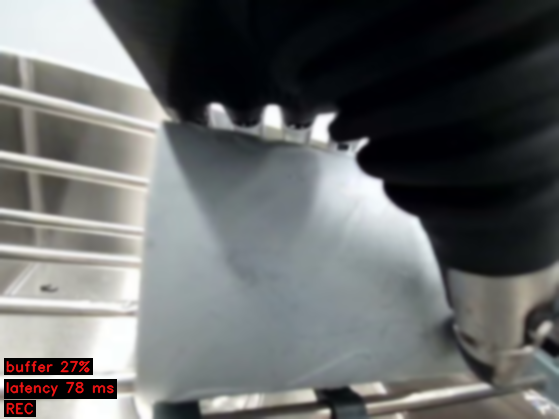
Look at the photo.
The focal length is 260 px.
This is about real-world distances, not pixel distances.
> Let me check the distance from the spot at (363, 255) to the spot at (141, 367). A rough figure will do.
The distance separating the spot at (363, 255) and the spot at (141, 367) is roughly 68 mm.
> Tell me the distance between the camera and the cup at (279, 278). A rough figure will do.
From the viewpoint of this photo, the cup at (279, 278) is 76 mm away.
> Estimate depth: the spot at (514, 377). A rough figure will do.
Seen from the camera, the spot at (514, 377) lies at a depth of 79 mm.
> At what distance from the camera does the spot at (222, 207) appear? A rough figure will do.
From the lens, the spot at (222, 207) is about 75 mm away.
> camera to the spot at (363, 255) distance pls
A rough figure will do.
The camera's distance to the spot at (363, 255) comes out to 84 mm.
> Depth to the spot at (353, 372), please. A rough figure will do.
By my estimate, the spot at (353, 372) is 77 mm from the camera.
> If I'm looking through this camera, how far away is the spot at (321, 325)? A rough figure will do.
Relative to the camera, the spot at (321, 325) sits at a depth of 76 mm.
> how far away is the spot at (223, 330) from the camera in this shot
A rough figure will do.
From where the picture was taken, the spot at (223, 330) is about 68 mm away.
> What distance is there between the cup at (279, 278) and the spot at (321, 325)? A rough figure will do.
The actual distance between the cup at (279, 278) and the spot at (321, 325) is close to 18 mm.
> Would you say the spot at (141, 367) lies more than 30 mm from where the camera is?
Yes.
